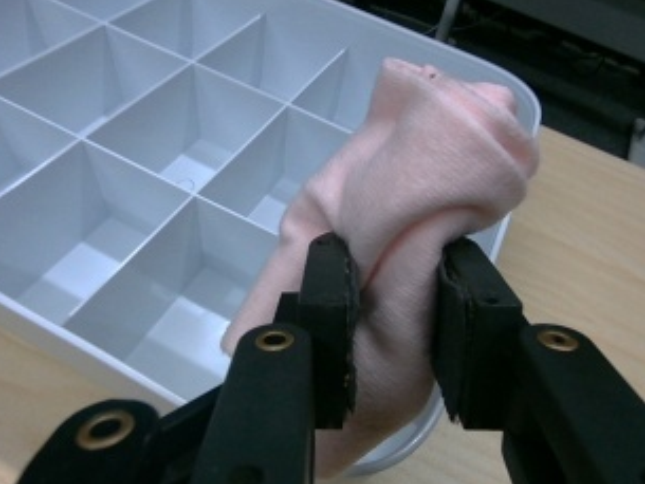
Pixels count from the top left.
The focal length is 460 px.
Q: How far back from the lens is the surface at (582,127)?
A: roughly 139.3 cm
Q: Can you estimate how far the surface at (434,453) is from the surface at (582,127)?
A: roughly 148.8 cm
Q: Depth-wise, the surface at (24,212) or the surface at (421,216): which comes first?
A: the surface at (421,216)
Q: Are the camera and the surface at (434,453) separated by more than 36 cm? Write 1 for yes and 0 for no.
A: 0
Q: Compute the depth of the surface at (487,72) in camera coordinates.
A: roughly 25.5 cm
